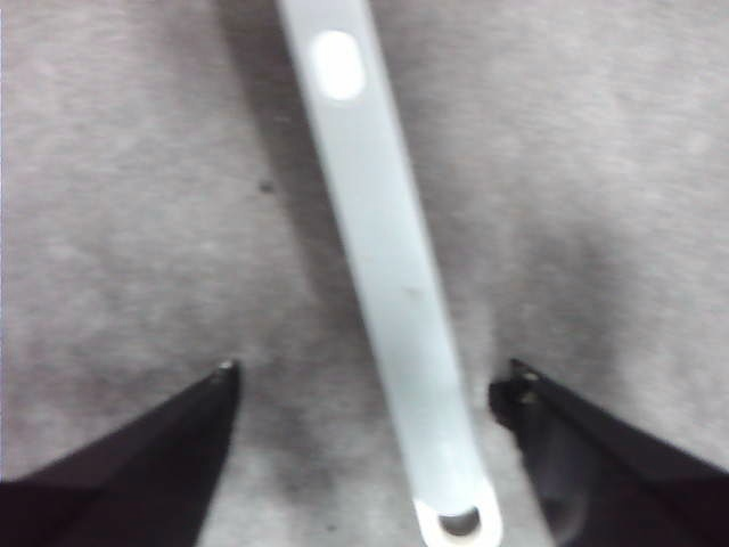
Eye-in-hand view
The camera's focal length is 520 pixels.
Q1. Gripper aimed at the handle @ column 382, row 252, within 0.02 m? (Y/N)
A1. N

